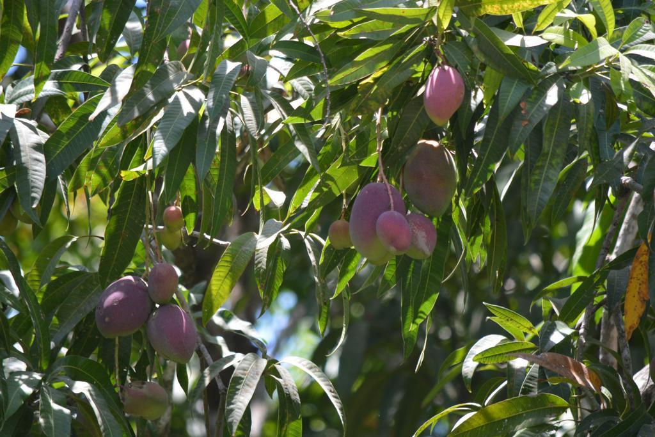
Query: Depth reading at the unripe mango located at [369, 220], in centimetres? No need to be exact.
Result: About 147 cm from the camera.
Query: how far away is the yellow leaf located at [636, 290] from the camera in this shot
Use centimetres. No need to be exact.
Result: The depth is 178 cm.
Query: What's the z-distance of the point at [331, 180] from the camera, in centimetres? No need to be exact.
Result: Close to 175 cm.
Query: does the green leaf located at [421, 286] sit further than 90 cm away from the lens
Result: yes
